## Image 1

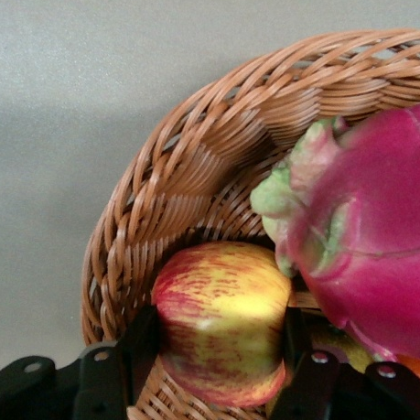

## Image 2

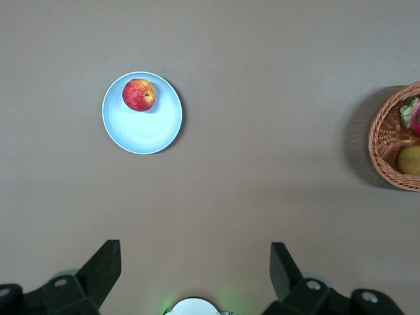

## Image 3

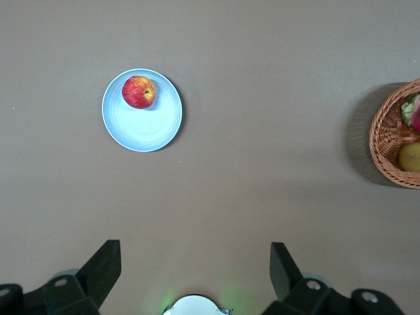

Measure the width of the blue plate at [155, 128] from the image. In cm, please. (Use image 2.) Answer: Best guess: 20 centimetres.
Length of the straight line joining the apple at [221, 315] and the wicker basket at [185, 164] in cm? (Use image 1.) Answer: Straight line: 6 centimetres.
